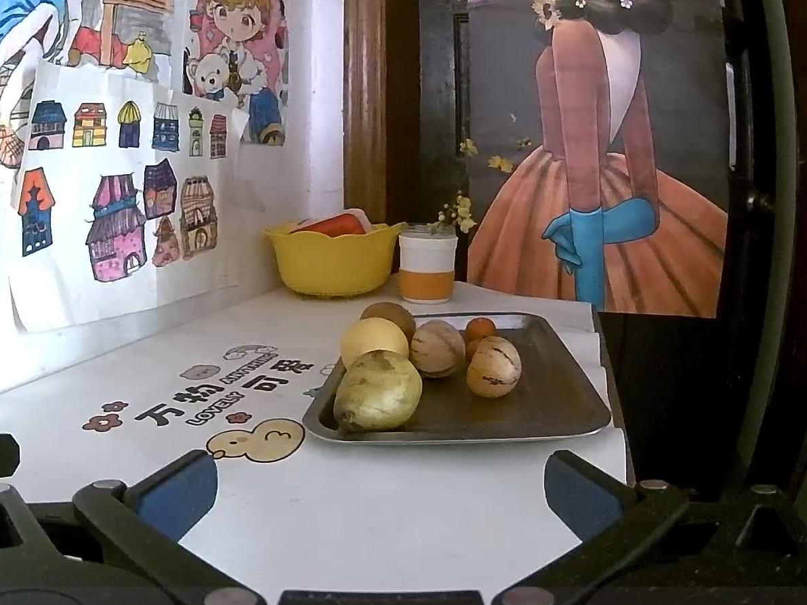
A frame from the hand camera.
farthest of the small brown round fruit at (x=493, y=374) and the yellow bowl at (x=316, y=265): the yellow bowl
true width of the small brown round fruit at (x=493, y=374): 1.5 inches
